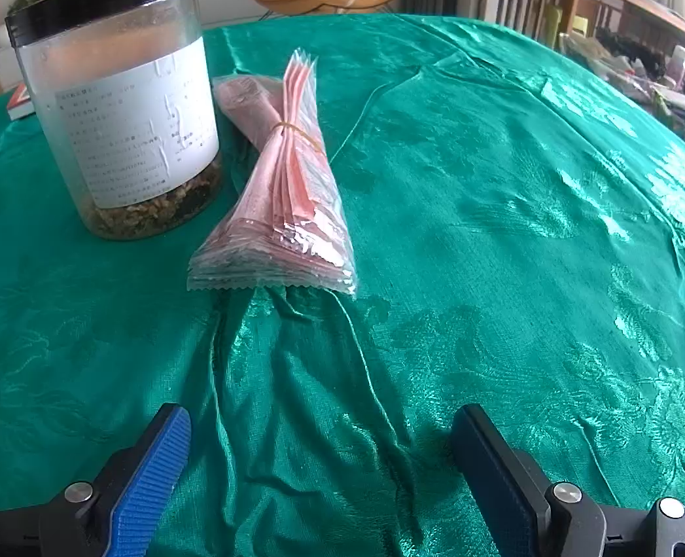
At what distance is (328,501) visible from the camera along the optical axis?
0.10 m

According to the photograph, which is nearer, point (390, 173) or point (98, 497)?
point (98, 497)

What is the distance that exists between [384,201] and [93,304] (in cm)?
13.9

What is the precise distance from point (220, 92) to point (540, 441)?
0.24 m

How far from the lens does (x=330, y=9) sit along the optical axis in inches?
59.89

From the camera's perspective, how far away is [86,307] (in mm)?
144

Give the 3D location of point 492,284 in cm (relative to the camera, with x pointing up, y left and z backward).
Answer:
(-0.2, -6.1, -15.8)

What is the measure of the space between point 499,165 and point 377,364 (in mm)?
154

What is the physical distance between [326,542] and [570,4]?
2061 millimetres

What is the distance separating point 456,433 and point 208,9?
2838mm

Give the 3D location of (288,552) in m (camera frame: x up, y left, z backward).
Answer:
(-0.073, 0.014, -0.090)

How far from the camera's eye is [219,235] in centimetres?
13.0

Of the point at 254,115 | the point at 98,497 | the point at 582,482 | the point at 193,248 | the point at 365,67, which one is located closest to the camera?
the point at 98,497

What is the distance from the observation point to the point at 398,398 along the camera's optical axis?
0.12 metres

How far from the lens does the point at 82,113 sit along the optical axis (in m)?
0.12

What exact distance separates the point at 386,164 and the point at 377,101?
0.286ft

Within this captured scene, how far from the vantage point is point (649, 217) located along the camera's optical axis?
0.20 metres

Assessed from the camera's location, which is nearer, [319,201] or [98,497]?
[98,497]

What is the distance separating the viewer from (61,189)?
20.3 centimetres

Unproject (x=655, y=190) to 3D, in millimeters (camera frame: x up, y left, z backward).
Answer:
(67, -227, -223)

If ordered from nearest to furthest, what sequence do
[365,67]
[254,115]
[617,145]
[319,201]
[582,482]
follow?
[582,482], [319,201], [254,115], [617,145], [365,67]

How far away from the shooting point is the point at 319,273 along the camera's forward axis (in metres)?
0.13

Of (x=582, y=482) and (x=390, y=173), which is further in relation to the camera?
(x=390, y=173)
